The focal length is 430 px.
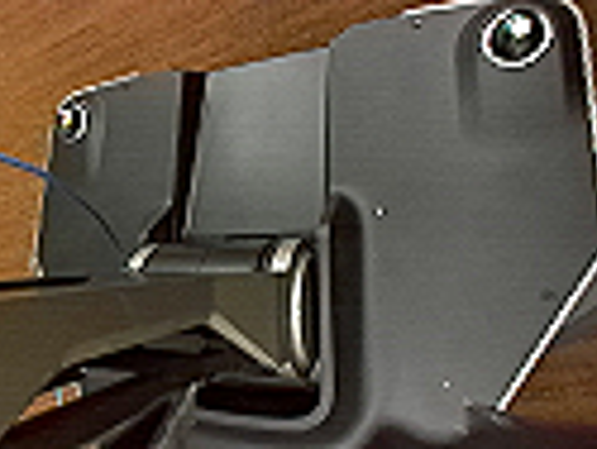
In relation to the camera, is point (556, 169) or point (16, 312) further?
point (556, 169)

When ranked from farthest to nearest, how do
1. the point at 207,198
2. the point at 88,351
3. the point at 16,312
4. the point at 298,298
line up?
the point at 207,198, the point at 298,298, the point at 88,351, the point at 16,312

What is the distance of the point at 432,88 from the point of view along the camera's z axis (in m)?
0.430

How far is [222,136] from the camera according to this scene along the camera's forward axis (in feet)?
1.772

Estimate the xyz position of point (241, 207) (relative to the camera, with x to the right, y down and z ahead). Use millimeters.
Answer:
(-68, -20, 508)

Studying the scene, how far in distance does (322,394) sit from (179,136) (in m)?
0.338

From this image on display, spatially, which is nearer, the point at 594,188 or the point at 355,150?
the point at 594,188

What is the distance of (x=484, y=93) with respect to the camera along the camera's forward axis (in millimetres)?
413

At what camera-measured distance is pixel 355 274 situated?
16.19 inches

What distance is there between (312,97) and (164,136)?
0.188 meters

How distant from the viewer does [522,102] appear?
401 mm

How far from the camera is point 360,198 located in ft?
1.400

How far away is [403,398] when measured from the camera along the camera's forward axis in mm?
390

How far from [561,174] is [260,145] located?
1.004 ft

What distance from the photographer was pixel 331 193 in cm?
43.5

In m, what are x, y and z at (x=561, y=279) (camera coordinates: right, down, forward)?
(0.216, 0.045, 0.373)

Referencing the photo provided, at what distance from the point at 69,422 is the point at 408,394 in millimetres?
296

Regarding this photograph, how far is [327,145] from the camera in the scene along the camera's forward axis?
0.462 m

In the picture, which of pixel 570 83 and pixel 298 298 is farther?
pixel 570 83

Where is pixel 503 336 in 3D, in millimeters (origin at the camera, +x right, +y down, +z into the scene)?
(173, 95, 380)

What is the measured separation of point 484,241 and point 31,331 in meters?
0.357

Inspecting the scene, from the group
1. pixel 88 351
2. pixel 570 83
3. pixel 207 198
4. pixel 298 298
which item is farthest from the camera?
pixel 207 198

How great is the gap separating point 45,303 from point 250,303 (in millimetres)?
158
